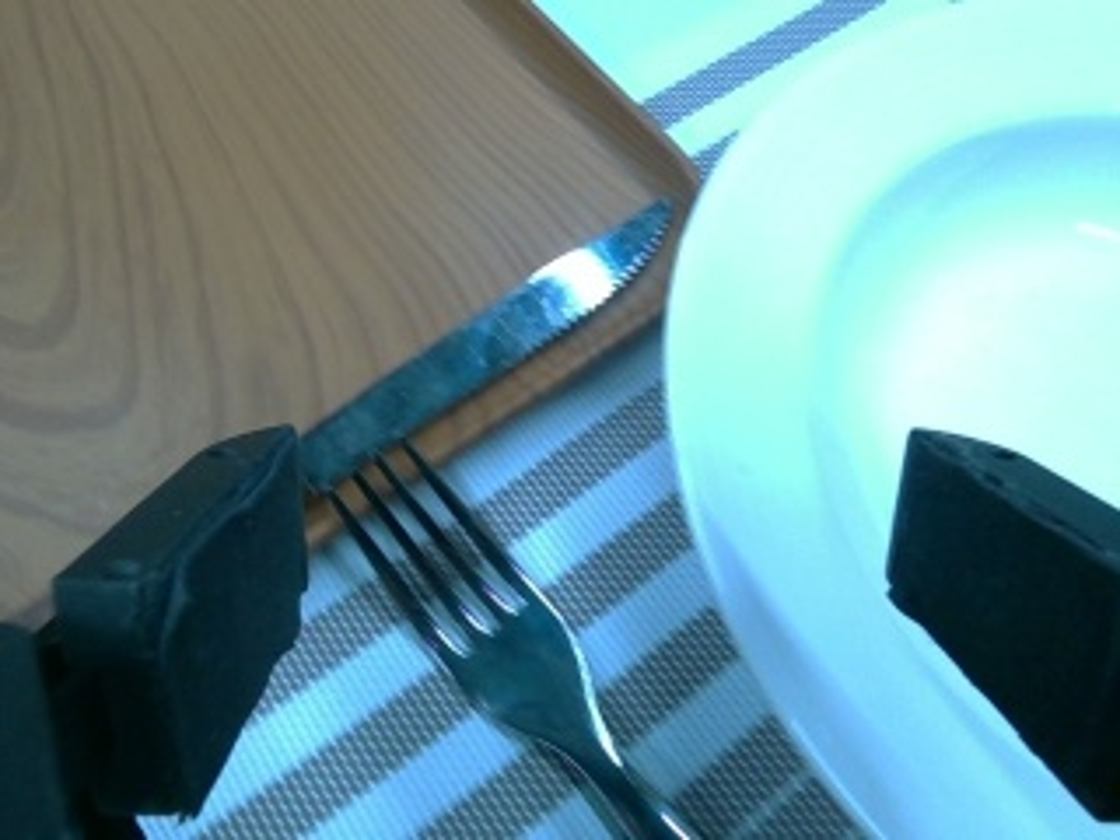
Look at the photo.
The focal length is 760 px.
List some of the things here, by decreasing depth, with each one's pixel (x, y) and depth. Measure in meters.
1. silver knife: [568, 288], 0.175 m
2. silver fork: [502, 642], 0.150 m

